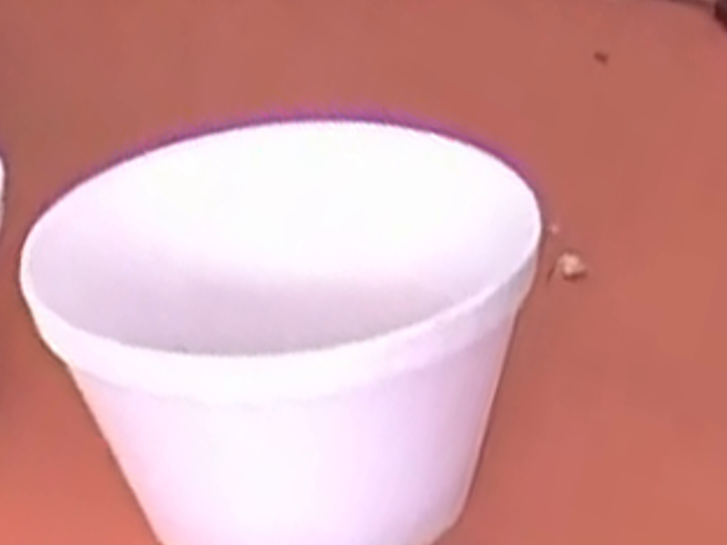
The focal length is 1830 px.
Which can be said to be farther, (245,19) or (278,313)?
(245,19)

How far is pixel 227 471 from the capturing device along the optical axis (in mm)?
436

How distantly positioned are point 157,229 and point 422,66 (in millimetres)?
366

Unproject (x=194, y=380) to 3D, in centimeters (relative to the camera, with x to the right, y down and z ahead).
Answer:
(-3.9, 2.5, 41.7)

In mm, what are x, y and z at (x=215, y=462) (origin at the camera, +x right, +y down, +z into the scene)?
(-35, 45, 436)

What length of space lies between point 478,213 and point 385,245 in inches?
0.96

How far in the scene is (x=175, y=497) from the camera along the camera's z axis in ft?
1.474

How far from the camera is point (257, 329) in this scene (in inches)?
18.03

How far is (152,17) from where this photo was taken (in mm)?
877

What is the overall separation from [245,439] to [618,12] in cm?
34.8

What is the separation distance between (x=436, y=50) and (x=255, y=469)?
39.7 cm

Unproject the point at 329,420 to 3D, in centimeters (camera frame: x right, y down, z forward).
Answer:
(-0.8, 3.4, 41.8)

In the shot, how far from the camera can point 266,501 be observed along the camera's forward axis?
1.444 feet

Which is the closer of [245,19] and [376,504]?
[376,504]

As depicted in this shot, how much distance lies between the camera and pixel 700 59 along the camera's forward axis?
69.6 cm

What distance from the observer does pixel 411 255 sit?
444 millimetres

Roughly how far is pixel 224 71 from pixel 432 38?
112 millimetres

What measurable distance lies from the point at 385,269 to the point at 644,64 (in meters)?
0.302

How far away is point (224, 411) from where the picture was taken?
0.422 m

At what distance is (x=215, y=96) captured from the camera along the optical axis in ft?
2.840
